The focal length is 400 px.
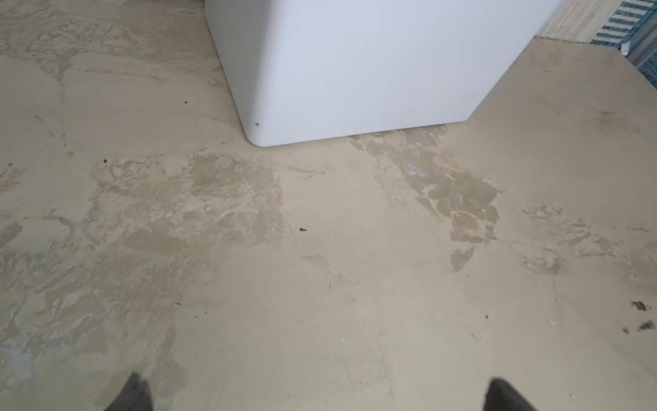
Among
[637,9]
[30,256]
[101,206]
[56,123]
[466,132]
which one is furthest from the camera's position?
[637,9]

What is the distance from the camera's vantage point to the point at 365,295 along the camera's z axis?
30.8cm

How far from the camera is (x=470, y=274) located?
1.138ft

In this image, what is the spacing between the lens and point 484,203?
0.398 metres

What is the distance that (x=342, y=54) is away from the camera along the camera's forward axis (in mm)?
299

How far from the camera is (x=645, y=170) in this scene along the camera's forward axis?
1.701 ft

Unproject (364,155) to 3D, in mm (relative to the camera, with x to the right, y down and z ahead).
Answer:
(33, -47, 384)

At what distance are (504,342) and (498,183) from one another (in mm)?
161

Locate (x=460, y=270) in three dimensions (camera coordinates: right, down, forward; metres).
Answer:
(0.110, 0.049, 0.346)

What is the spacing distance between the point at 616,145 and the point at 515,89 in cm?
14.6

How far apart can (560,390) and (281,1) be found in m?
0.329

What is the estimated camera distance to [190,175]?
317 millimetres

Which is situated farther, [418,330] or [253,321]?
[418,330]

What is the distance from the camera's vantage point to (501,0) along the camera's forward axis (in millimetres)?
316

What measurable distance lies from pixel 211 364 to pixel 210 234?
0.085 metres

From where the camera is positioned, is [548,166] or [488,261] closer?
[488,261]

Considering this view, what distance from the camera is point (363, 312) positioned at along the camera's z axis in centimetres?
30.0

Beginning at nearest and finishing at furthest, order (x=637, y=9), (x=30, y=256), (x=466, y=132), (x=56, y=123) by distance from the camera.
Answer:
(x=30, y=256) → (x=56, y=123) → (x=466, y=132) → (x=637, y=9)

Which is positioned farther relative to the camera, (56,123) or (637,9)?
(637,9)

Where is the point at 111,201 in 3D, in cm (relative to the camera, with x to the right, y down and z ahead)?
(-15.8, -0.3, 28.7)

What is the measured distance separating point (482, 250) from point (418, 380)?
5.21 inches

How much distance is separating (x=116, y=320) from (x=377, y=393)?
17.1 centimetres

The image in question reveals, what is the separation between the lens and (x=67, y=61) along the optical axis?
0.341 metres
